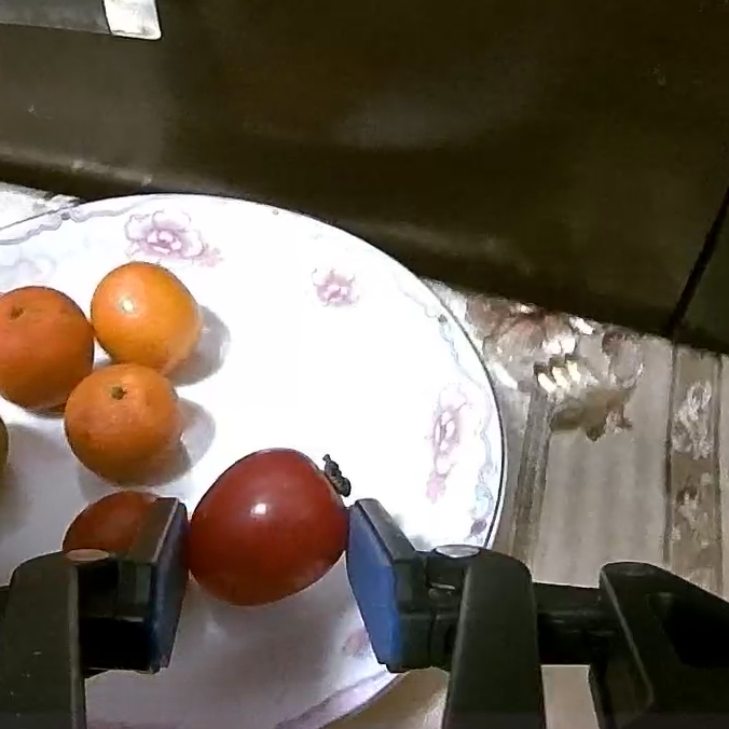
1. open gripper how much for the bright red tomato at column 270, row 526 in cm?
2.9 cm
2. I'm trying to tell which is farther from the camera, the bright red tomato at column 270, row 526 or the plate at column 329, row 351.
the plate
